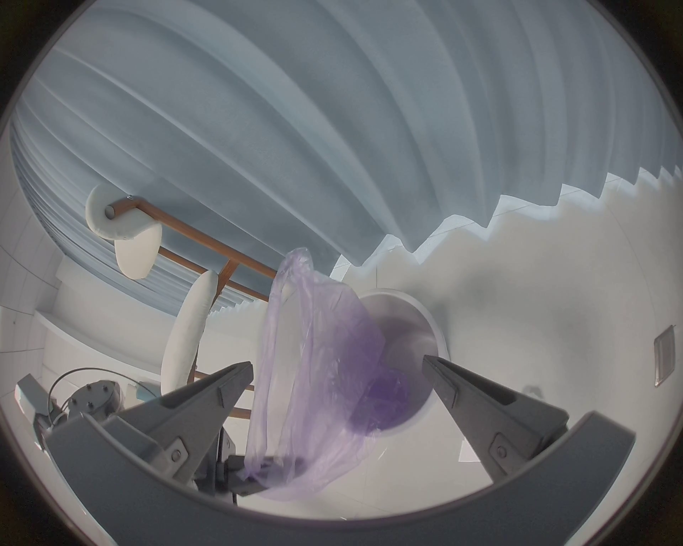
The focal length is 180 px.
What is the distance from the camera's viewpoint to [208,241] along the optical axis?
396 millimetres

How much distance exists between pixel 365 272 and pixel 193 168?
2.061 feet

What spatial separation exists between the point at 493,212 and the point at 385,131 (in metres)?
0.35

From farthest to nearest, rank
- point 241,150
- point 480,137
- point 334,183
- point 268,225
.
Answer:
point 268,225 → point 334,183 → point 241,150 → point 480,137

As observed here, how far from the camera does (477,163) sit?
0.27 metres

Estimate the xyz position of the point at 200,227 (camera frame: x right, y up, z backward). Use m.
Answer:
(-0.503, 0.169, -0.548)

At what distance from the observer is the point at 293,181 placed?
39.7 cm

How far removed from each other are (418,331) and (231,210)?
59.4cm

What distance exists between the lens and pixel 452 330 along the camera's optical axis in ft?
1.31

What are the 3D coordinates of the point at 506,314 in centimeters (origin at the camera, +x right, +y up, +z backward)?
(38.2, -9.1, -32.8)

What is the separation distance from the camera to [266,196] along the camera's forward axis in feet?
1.64

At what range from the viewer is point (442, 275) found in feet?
1.56

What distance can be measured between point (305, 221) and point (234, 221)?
0.706 feet

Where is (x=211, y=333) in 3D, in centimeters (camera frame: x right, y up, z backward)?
(-113.2, -52.3, -136.6)

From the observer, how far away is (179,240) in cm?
54.1

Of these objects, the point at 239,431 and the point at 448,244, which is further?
the point at 239,431

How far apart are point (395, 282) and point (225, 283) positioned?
0.50m

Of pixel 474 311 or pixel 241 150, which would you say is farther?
pixel 474 311

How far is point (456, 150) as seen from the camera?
284mm

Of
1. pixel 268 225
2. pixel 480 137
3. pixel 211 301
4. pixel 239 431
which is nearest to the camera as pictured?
pixel 480 137

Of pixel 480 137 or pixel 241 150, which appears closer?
pixel 480 137

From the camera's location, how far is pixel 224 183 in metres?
0.42

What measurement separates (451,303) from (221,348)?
1.44m
